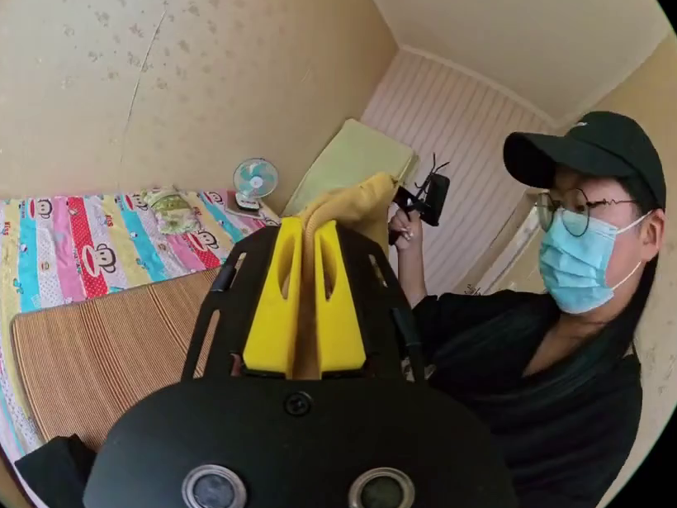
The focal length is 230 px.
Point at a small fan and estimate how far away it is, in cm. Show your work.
Location: (254, 180)
Opposite edges: (235, 169), (268, 195)
Size in pixels = sqrt((268 - 235)**2 + (195 - 169)**2) = 42 px
Real size ~ 40.6 cm
Distance from the camera = focal length * real size / size in pixels = 230 * 40.6 / 42 = 222.3 cm
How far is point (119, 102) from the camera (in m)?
1.048
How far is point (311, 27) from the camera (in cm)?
166.5
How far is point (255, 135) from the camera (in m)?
2.124
